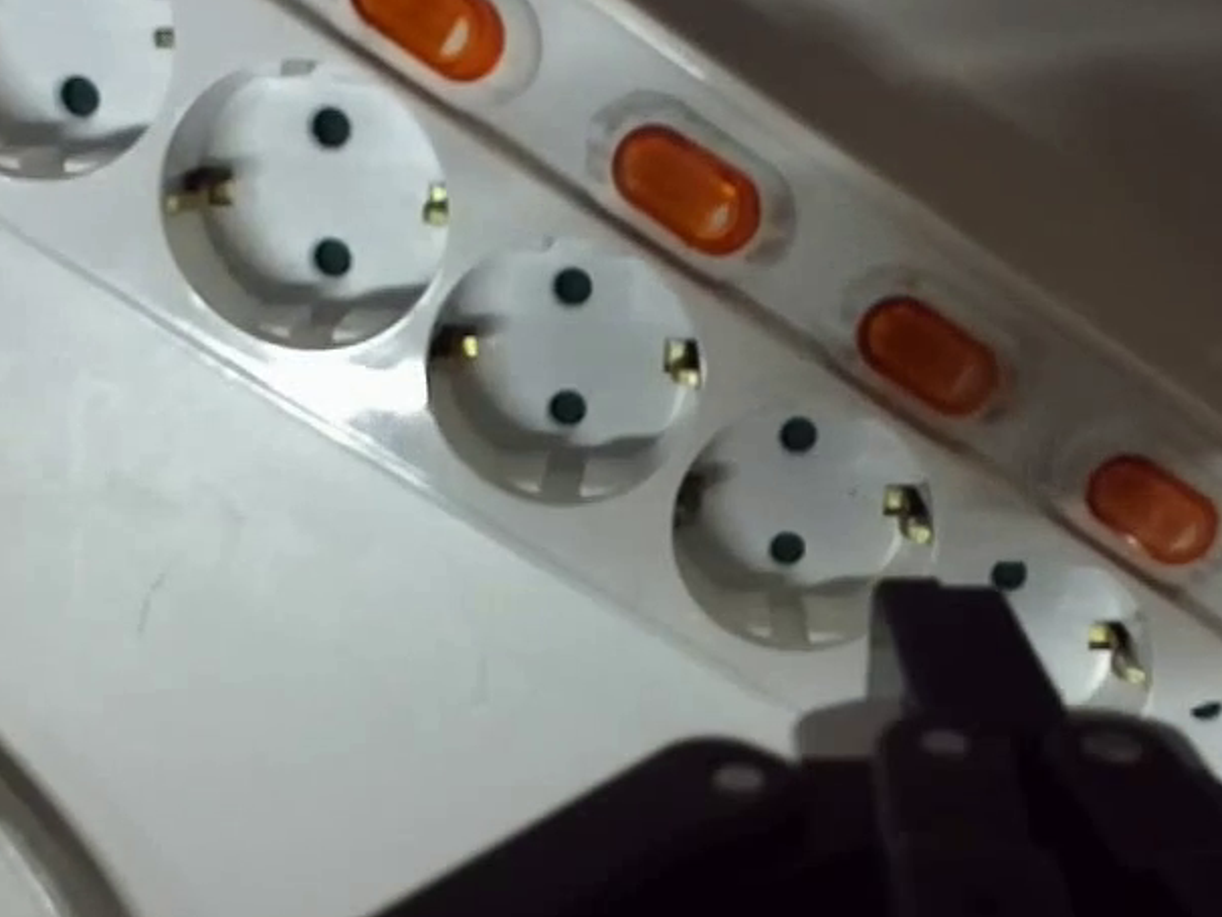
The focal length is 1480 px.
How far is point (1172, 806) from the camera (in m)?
0.12
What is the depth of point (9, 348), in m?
0.25
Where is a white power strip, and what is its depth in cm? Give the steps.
Pixel: (281, 93)
Endpoints: (355, 447), (626, 2)
Apparent size = sqrt((626 - 355)^2 + (447 - 2)^2) = 521 px
Actual size ≈ 7.2 cm
Depth = focal length * actual size / apparent size = 1480 * 7.2 / 521 = 20.5 cm
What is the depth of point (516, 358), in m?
0.23
